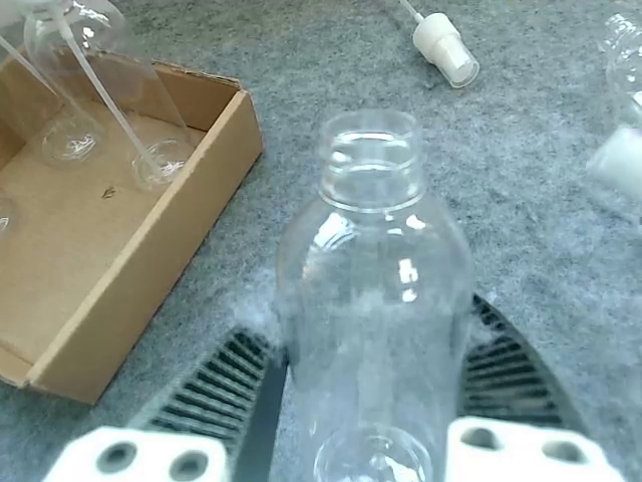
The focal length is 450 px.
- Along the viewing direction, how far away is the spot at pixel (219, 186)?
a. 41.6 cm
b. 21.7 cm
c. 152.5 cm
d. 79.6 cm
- b.
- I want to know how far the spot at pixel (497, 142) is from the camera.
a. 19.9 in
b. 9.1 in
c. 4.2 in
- b.
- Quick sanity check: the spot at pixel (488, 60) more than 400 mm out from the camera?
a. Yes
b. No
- b.
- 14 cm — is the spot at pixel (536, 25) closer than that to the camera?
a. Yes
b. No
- b.
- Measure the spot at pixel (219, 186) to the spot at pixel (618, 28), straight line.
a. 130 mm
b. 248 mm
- b.
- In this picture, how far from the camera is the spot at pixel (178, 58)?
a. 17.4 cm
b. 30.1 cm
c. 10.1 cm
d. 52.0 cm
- b.
